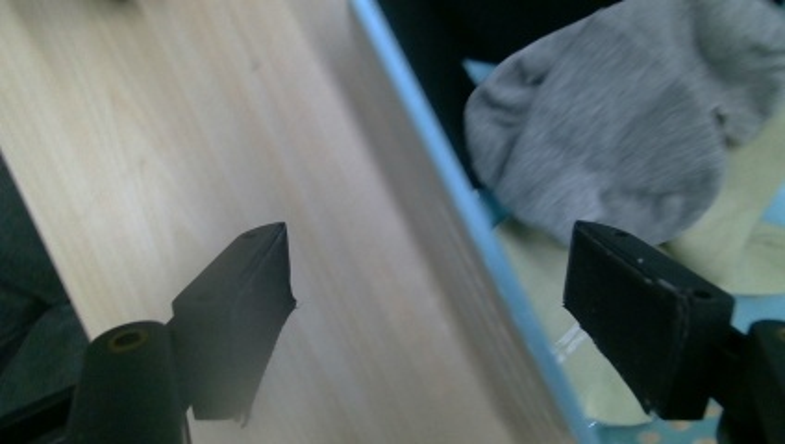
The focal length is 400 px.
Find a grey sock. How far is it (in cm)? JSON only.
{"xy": [606, 147], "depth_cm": 16.9}
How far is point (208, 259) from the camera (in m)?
0.22
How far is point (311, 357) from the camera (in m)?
0.21
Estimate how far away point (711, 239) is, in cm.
18.2
